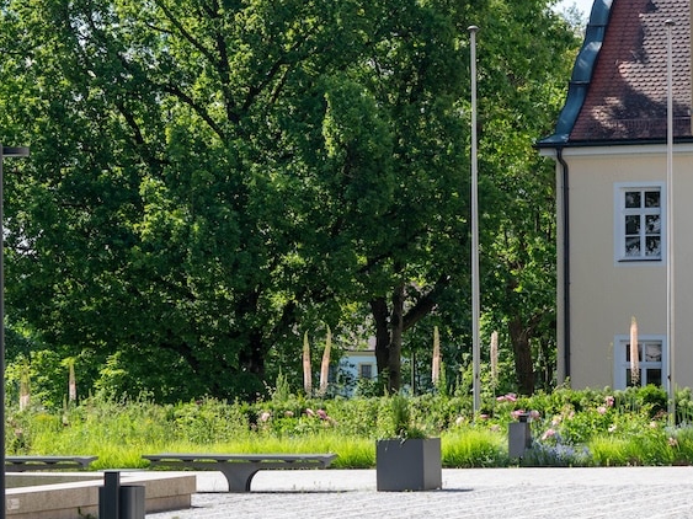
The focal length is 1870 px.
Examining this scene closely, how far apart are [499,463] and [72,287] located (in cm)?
1540

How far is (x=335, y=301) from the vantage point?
45.7 metres

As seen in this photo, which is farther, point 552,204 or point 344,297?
point 552,204

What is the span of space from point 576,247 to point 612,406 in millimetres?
9487

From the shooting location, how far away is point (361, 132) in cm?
4350

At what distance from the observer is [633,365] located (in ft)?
124

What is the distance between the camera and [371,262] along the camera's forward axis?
46624mm

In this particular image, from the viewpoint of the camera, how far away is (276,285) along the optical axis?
45.3 m

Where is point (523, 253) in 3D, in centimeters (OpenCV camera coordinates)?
(539, -17, 5680)

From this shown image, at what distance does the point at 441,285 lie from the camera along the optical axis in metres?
49.9

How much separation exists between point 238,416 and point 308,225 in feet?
27.9

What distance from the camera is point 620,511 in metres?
22.2

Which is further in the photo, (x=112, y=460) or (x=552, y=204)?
(x=552, y=204)

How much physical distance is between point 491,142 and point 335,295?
33.5ft

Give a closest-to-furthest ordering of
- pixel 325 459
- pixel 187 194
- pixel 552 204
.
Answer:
pixel 325 459 < pixel 187 194 < pixel 552 204

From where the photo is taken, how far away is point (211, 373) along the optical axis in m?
45.4

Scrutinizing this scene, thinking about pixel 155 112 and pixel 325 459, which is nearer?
pixel 325 459

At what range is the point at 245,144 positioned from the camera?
44180mm

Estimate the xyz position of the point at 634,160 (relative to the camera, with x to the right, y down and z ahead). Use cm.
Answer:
(669, -230, 4321)

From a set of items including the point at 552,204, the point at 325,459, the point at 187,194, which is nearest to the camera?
the point at 325,459

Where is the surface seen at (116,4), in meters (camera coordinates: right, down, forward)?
(-5.70, -6.34, 46.96)

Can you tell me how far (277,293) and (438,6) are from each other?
8.46 meters

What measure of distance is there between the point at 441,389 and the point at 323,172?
698 centimetres
